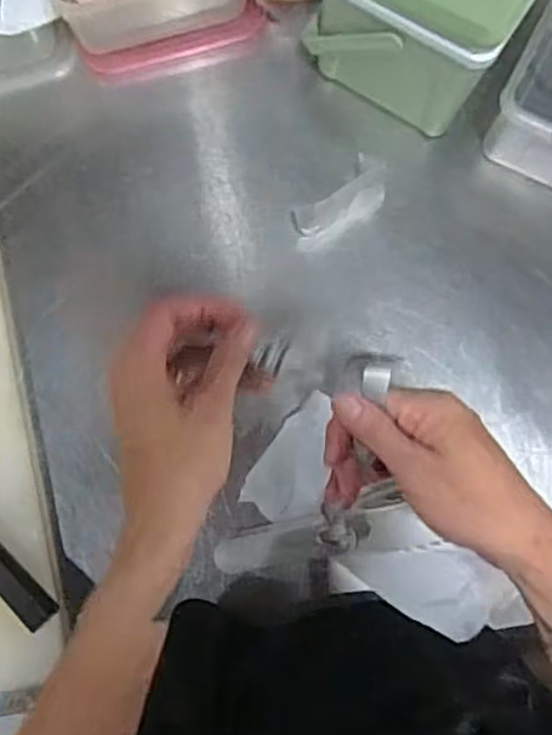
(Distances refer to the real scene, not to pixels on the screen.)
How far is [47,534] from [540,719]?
0.378 m

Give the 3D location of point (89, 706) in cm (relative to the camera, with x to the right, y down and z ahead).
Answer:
(-10.0, 18.2, 37.5)

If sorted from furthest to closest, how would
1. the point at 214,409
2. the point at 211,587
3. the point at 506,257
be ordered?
the point at 506,257
the point at 211,587
the point at 214,409

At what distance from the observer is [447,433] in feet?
1.387

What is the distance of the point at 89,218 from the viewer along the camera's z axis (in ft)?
2.055

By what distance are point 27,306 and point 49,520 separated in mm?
183

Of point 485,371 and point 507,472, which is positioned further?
point 485,371

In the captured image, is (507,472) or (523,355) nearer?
(507,472)

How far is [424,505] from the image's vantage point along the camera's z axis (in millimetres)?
415

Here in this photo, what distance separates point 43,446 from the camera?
23.74 inches

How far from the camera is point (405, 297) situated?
645 mm

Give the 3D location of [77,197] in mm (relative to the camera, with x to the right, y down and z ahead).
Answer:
(-171, -143, 627)

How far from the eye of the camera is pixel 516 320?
25.05 inches

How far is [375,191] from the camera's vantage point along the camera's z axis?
24.39 inches

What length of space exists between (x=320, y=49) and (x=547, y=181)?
21.3 cm

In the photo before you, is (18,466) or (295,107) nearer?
(18,466)

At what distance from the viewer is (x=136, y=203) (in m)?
0.648

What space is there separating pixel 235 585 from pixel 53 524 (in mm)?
158

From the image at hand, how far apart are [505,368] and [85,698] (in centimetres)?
41.7

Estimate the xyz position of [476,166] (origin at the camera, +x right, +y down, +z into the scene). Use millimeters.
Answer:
(163, -164, 660)

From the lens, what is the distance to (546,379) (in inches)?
24.69

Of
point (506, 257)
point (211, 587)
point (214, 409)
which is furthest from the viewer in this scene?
point (506, 257)

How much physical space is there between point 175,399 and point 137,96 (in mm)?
370
